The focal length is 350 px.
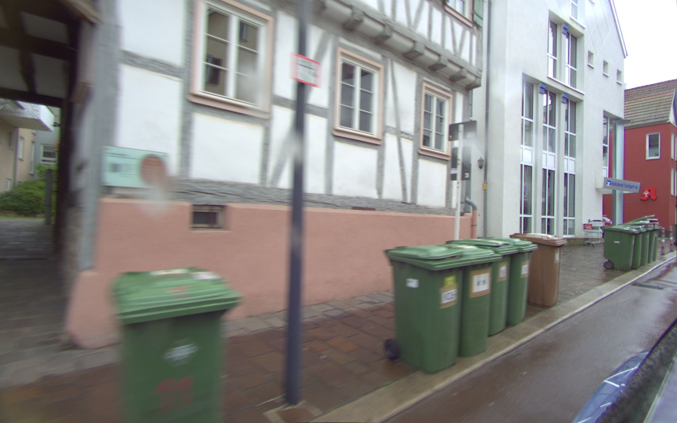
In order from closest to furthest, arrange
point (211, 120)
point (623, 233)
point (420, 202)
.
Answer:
point (211, 120), point (420, 202), point (623, 233)

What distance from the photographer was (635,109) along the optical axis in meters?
29.0

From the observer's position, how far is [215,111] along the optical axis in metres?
4.39

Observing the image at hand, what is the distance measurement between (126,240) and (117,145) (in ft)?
3.24

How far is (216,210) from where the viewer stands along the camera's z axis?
14.9ft

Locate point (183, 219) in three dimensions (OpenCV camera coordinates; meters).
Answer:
(-1.73, 0.14, 4.04)

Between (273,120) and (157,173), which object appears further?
(273,120)

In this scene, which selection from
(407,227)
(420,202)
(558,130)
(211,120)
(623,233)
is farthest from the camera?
(558,130)

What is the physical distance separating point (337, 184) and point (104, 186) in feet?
10.3

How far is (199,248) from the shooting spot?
4.15m

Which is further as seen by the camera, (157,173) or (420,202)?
(420,202)

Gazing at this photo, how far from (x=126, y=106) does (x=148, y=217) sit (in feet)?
3.89

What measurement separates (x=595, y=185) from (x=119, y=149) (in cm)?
1832

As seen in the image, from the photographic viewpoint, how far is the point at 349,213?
5.59 meters

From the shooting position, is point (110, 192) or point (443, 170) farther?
point (443, 170)

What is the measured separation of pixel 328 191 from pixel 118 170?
9.34 ft

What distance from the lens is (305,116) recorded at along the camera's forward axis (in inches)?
107

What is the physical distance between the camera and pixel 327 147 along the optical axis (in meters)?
5.46

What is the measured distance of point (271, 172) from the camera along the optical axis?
16.0 feet

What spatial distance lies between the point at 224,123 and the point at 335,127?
1779 millimetres

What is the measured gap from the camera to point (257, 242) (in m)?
4.60

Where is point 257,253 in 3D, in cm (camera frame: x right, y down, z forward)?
(-100, 58, 461)

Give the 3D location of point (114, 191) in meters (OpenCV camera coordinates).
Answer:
(-2.33, -0.16, 3.71)
